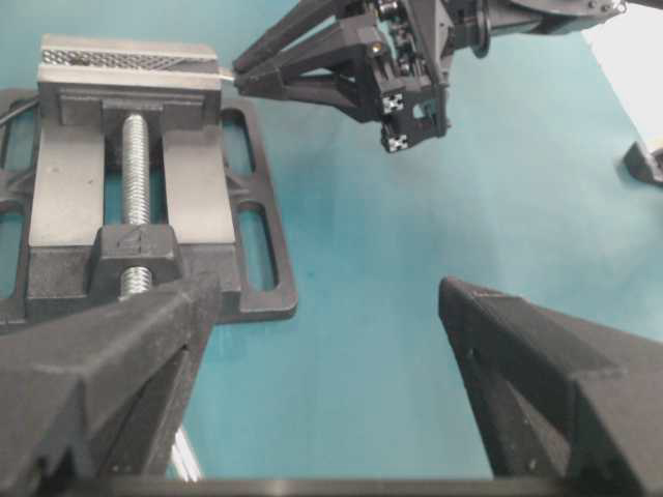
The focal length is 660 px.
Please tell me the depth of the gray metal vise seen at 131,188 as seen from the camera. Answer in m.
About 0.321 m.

